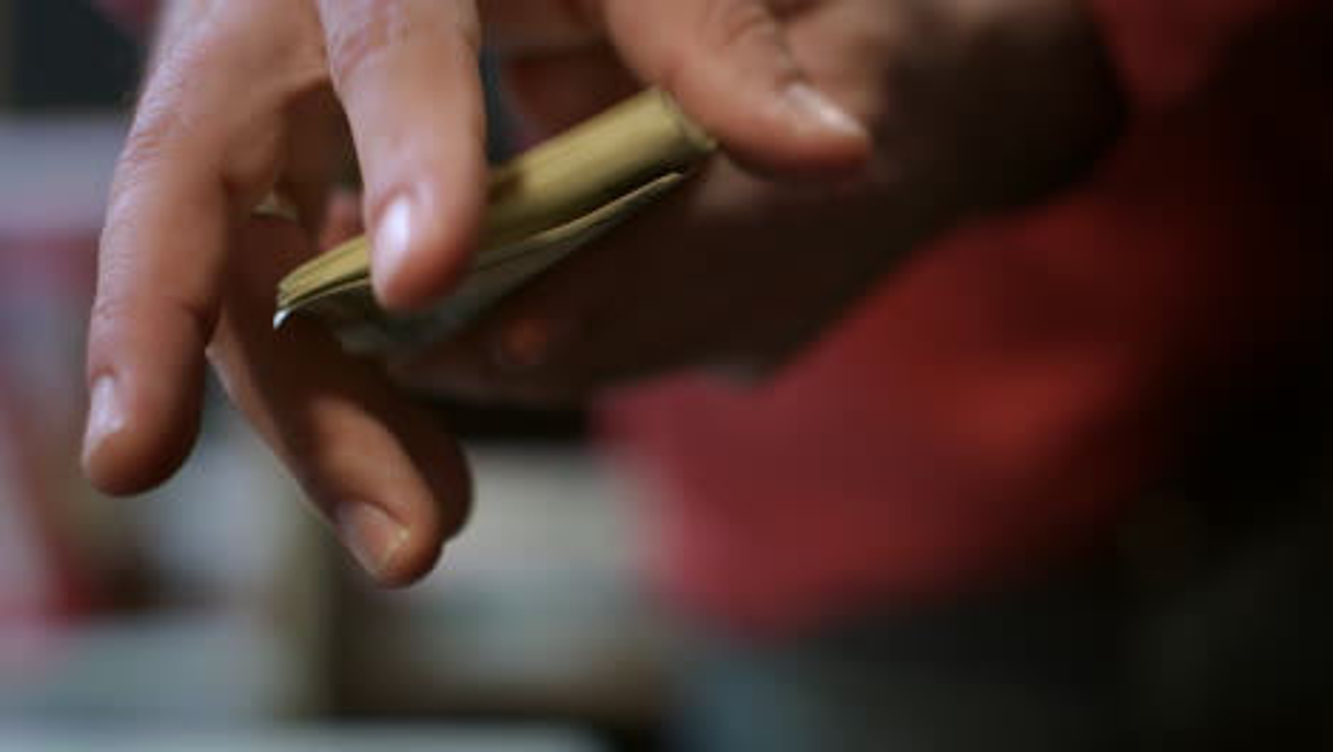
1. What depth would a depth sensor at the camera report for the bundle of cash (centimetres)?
33.6 cm.
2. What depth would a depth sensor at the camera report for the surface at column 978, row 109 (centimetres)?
44.4 cm.
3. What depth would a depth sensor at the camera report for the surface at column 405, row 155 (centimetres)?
31.7 cm.
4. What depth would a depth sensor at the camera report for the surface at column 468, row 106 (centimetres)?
32.3 cm.
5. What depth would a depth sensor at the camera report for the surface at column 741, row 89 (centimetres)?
34.8 cm.
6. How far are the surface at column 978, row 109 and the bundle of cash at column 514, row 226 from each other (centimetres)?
14.4 cm.
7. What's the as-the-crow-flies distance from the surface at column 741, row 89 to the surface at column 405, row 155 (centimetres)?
6.2 cm.
